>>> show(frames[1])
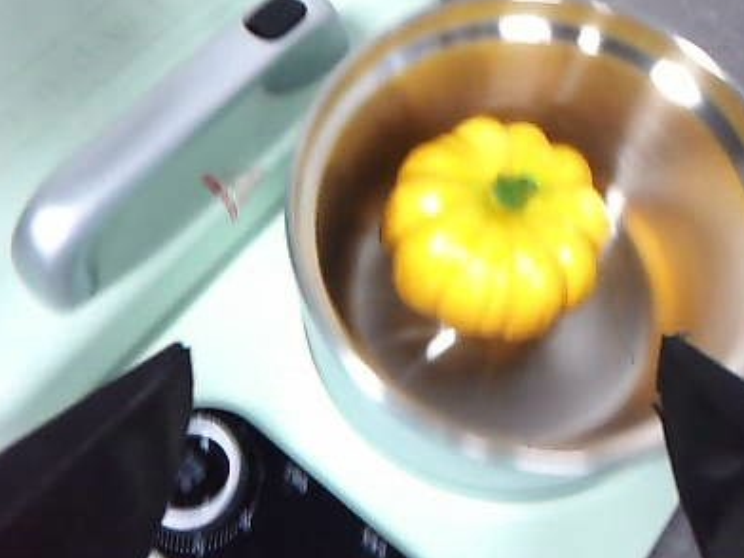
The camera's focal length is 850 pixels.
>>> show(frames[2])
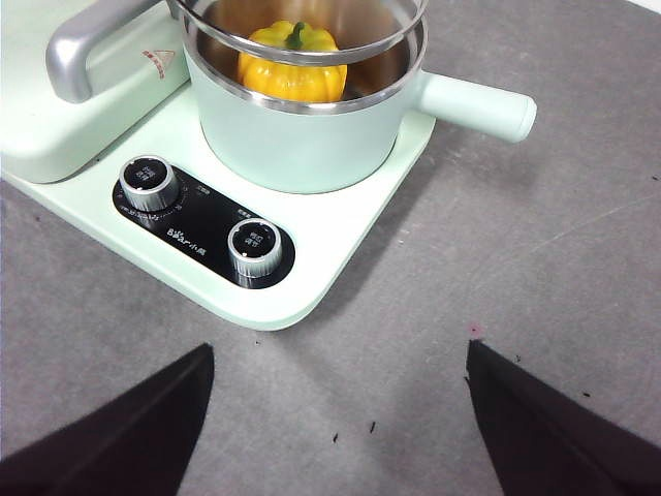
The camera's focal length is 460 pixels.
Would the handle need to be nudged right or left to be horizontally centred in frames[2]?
left
